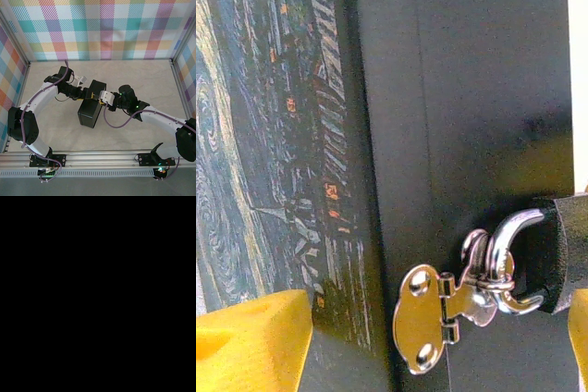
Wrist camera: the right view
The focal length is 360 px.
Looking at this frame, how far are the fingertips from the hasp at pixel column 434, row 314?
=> 12 mm
